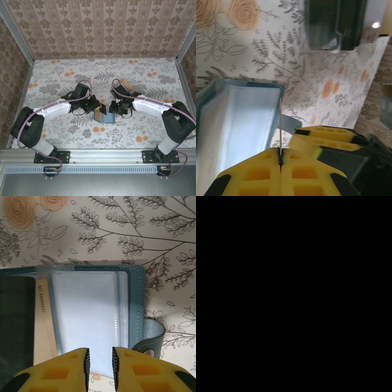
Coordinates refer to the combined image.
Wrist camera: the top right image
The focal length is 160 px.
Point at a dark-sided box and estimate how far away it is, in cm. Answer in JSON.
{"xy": [335, 24], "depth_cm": 17.6}
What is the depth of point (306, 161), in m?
0.07
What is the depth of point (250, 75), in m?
0.16
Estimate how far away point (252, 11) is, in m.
0.14
